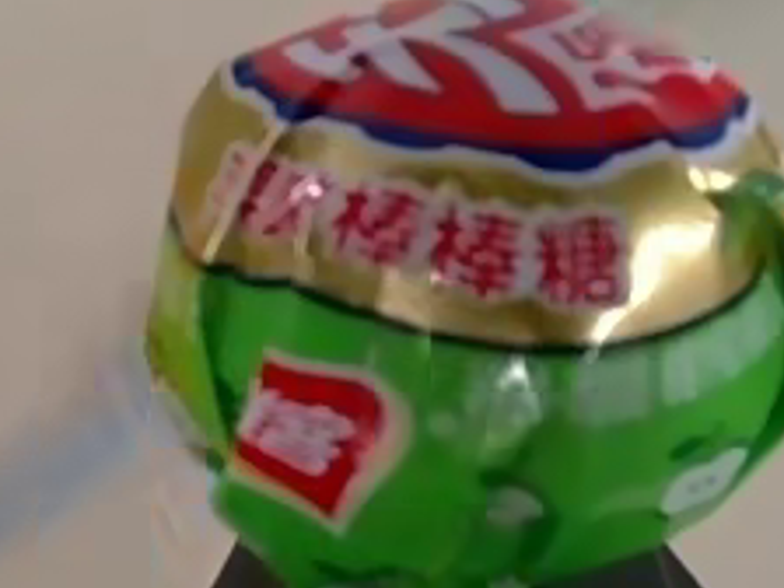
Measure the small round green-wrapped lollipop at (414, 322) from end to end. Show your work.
Real size ≈ 3.2 cm
Edge pixels: (205, 455), (755, 107)
Size in the image = √((755 − 205)² + (455 − 107)²) = 651 px
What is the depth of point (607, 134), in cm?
6.2
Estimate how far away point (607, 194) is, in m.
0.060
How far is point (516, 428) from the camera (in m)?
0.059
